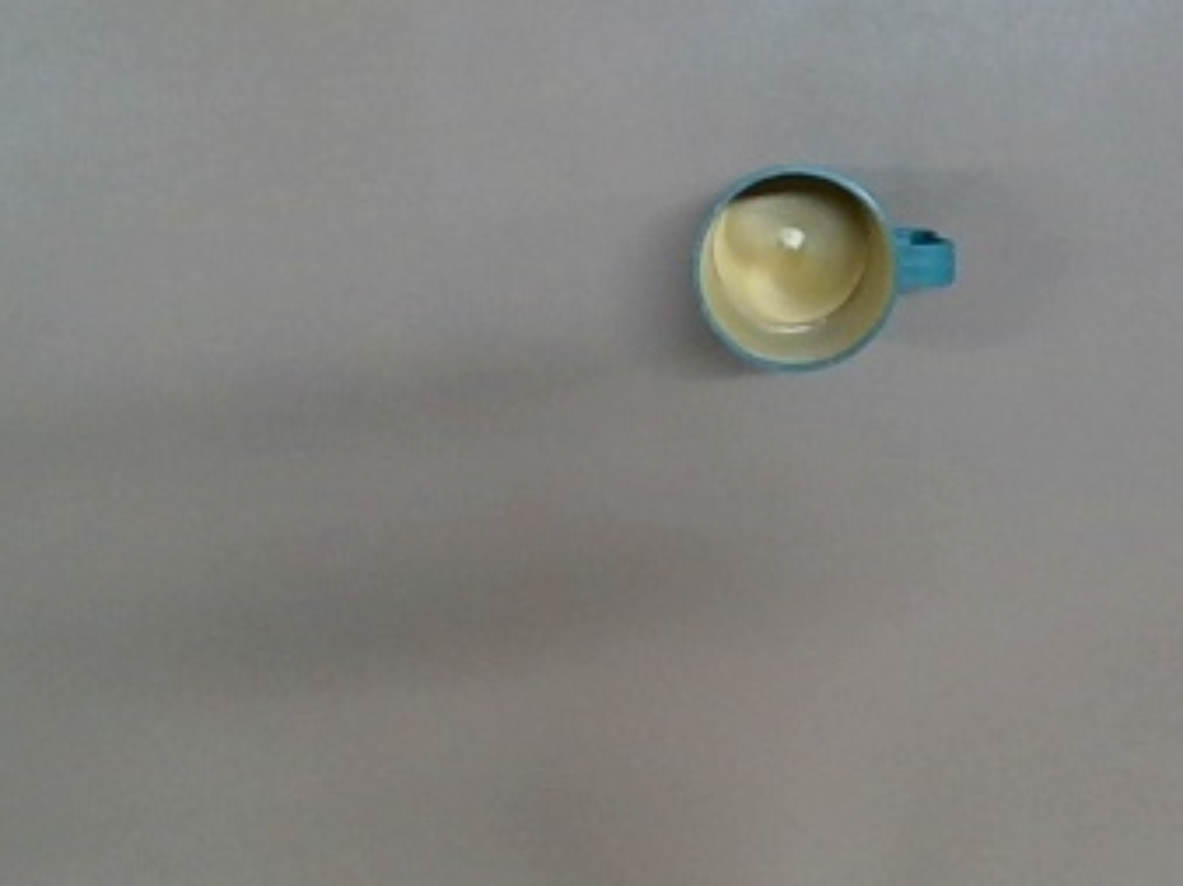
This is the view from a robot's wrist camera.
Width of the cup please. Give it in centimetres. Just the number.
9.1
What's the camera's distance to the cup in centimetres? Just the number.
62.4
